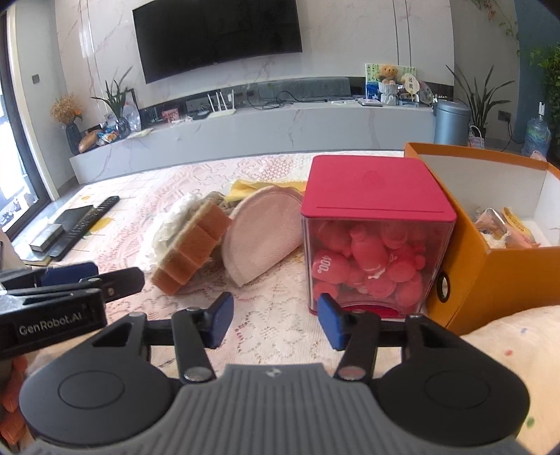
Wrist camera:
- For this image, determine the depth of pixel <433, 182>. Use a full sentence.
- From the lens, pixel <433, 182> is about 0.197 meters away.
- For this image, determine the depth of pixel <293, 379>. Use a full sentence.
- From the lens, pixel <293, 379> is about 0.056 meters away.
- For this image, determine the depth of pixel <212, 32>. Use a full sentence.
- From the lens, pixel <212, 32> is about 1.355 meters away.
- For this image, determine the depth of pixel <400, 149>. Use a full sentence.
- From the lens, pixel <400, 149> is about 1.602 meters away.
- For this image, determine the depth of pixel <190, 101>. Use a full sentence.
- From the lens, pixel <190, 101> is about 1.780 meters away.
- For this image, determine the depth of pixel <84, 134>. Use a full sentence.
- From the lens, pixel <84, 134> is about 1.915 meters away.
